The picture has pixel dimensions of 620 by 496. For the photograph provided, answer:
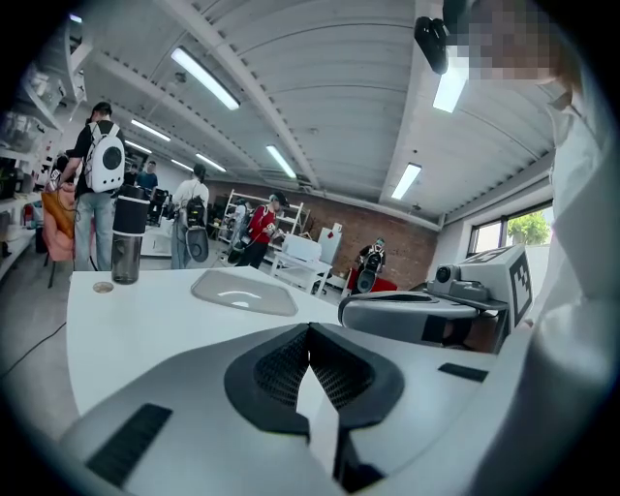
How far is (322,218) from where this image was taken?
4.471 m

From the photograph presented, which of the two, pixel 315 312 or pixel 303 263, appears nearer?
pixel 315 312

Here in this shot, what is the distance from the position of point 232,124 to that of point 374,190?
12.474ft

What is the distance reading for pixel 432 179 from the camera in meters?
2.160

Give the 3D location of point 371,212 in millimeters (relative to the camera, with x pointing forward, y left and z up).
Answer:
(4039, -1822, 1074)

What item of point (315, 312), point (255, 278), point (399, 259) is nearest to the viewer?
point (315, 312)

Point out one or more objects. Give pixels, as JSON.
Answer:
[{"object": "cup", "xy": [127, 243]}]

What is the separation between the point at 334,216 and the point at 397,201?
1862 mm

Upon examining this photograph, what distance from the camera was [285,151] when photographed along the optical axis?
3.182 meters

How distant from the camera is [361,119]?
163.7 centimetres

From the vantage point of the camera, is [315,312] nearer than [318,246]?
Yes

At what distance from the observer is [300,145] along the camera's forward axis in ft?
9.118

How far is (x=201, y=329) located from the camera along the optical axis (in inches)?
10.33

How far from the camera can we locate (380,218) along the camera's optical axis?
12.969 feet

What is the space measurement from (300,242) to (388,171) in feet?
7.066

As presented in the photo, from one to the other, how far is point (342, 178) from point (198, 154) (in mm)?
4596

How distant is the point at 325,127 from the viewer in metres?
2.043

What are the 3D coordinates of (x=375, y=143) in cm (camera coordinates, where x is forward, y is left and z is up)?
(202.0, -110.4, 176.4)
